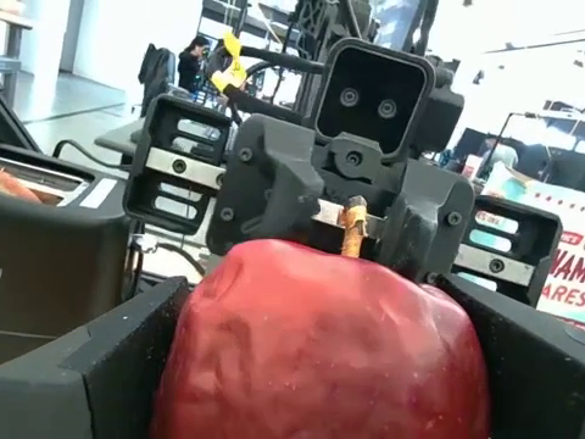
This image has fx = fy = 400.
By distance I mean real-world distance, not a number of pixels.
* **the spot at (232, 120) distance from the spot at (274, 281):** 12.6 cm
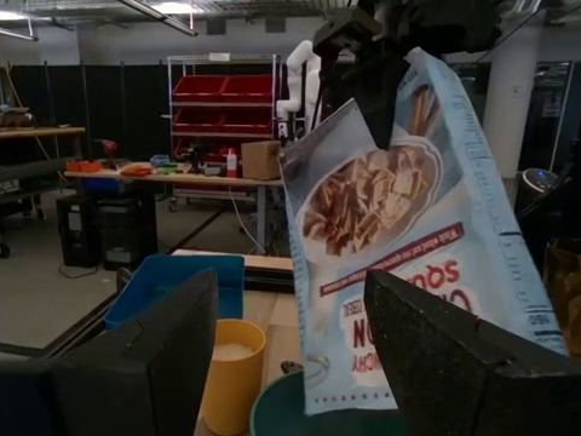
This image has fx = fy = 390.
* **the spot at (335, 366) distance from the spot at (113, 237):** 303.4 cm
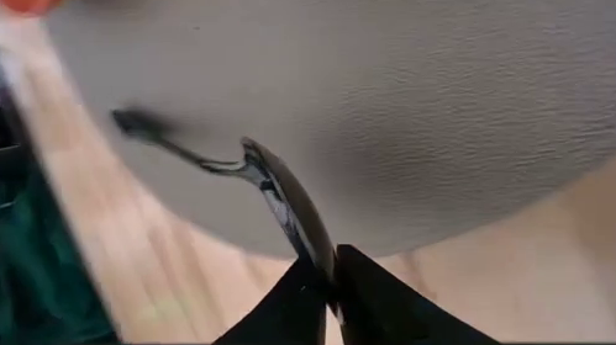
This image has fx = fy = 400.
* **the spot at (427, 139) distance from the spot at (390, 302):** 6.1 cm
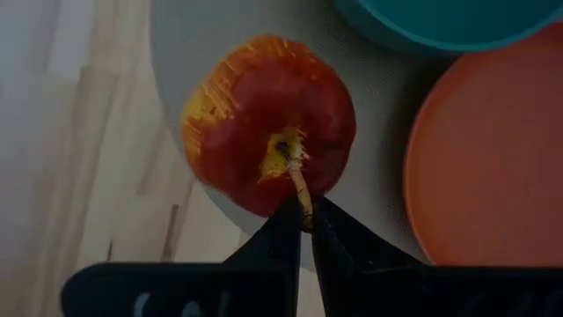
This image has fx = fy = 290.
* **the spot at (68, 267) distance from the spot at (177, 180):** 10.1 cm
